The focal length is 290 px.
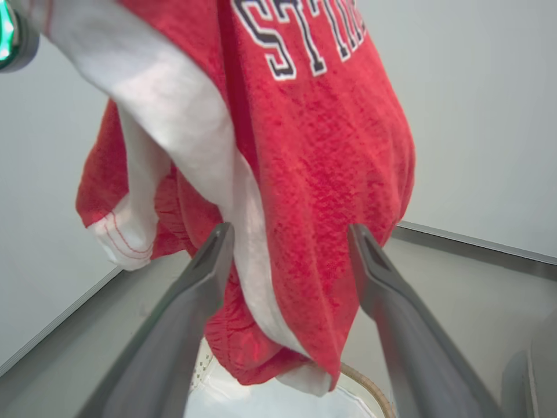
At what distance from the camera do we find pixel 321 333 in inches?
4.99

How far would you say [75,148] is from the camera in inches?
19.18

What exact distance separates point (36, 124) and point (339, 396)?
0.60 meters

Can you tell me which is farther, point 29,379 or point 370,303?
point 29,379

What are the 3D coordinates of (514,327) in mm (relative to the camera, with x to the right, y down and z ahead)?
(453, 227, 528)

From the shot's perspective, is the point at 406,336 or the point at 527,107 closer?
the point at 406,336

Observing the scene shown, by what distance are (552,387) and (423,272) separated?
338mm

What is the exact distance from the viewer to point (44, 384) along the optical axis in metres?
0.51

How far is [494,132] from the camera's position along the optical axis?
1.595 feet

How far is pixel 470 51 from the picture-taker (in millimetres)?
436

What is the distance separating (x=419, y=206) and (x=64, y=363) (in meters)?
0.80

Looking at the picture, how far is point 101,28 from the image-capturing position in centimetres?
6.9

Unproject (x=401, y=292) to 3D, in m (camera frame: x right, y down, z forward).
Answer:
(0.033, 0.022, 0.075)

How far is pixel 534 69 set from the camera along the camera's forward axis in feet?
1.35

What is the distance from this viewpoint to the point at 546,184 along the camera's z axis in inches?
19.31

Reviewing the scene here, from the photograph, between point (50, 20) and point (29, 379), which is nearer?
point (50, 20)

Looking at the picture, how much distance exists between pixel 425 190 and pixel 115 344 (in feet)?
2.35

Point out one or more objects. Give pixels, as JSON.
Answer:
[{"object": "red cloth", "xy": [316, 146]}]
